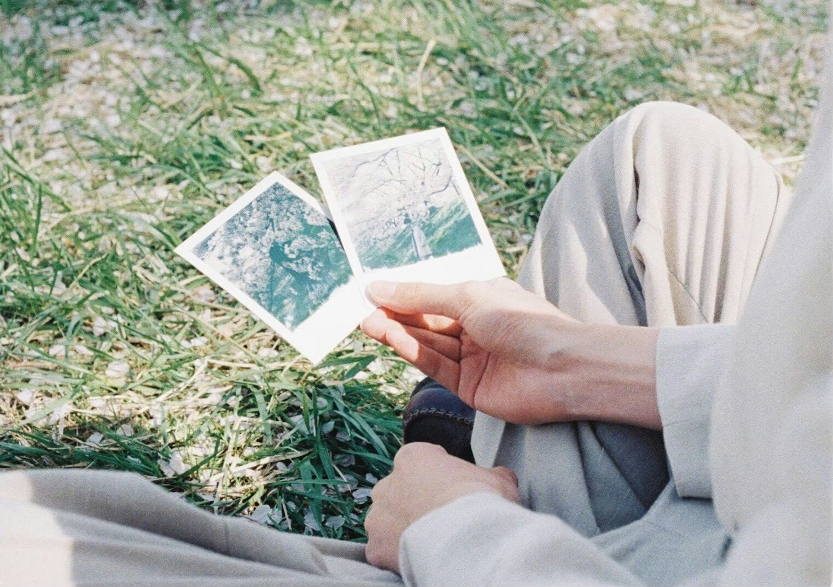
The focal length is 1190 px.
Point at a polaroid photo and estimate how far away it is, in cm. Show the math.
Pixel: (282, 266)
Endpoints: (227, 207), (347, 334)
Apparent span = √((347 − 227)² + (334 − 207)²) = 175 px
Actual span ≈ 11.4 cm
Distance from the camera = focal length × actual span ÷ apparent span = 1190 × 11.4 ÷ 175 = 77.5 cm
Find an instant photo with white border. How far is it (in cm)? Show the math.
Pixel: (407, 210)
Endpoints: (324, 152), (497, 276)
Apparent span = √((497 − 324)² + (276 − 152)²) = 213 px
Actual span ≈ 14.2 cm
Distance from the camera = focal length × actual span ÷ apparent span = 1190 × 14.2 ÷ 213 = 79.3 cm
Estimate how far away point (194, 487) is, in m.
0.719
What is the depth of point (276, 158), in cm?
92.9
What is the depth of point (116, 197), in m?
0.888
